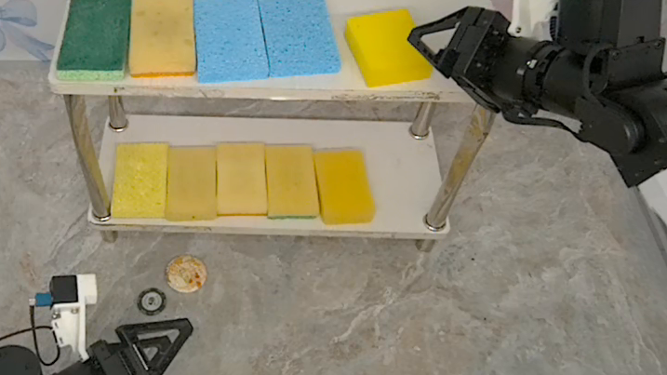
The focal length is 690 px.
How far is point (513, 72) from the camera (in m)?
0.596
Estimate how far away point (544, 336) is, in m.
0.922
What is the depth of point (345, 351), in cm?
90.9
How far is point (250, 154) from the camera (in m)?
1.004
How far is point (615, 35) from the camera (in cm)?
50.4
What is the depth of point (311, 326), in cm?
93.1
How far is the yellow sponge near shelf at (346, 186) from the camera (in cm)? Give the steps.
Actual size ≈ 11.4 cm
Endpoints: (346, 147), (346, 225)
Size in the image = 225 - 147 = 78 px
Distance = focal length * actual size / size in the image = 690 * 11.4 / 78 = 100.8 cm
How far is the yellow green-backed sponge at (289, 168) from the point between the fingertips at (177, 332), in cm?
32.3
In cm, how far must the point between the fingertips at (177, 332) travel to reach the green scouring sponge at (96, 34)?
33.3
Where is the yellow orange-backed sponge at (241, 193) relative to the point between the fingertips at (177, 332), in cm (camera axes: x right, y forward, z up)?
7.2, 21.1, 13.5
